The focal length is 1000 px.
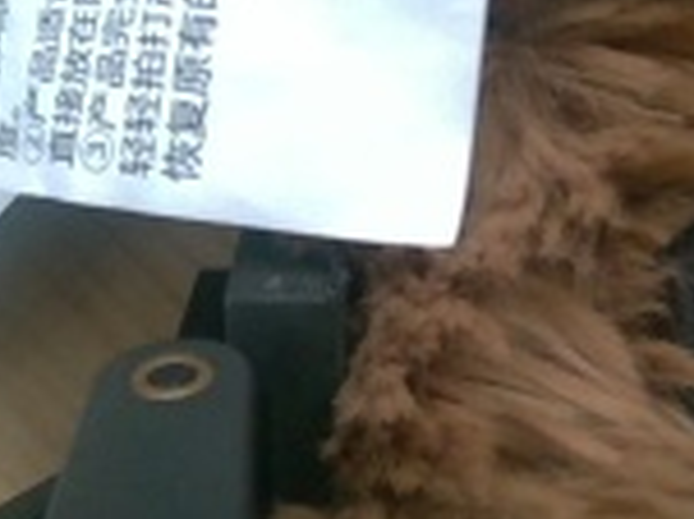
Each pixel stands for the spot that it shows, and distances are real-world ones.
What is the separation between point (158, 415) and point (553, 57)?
4.2 cm

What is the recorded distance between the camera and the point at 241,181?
8.1cm

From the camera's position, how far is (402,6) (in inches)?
3.17

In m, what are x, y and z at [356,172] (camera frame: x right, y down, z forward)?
(0.001, -0.007, 0.079)

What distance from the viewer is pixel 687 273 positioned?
77mm

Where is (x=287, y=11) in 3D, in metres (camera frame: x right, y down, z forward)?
(-0.005, -0.022, 0.086)

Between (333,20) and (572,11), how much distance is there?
2.0 centimetres

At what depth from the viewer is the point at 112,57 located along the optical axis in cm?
8.6

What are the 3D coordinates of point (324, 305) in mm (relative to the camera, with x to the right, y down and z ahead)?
(-2, 3, 77)

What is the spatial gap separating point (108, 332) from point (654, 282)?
0.08 m

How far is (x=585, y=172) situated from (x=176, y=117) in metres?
0.03

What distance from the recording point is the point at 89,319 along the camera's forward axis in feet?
0.46

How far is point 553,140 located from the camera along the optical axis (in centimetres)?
7.8

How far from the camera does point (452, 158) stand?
0.08 meters

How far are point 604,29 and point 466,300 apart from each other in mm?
25

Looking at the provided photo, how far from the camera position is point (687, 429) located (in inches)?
2.87

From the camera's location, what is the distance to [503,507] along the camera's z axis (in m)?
0.07

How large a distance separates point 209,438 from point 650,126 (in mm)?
42
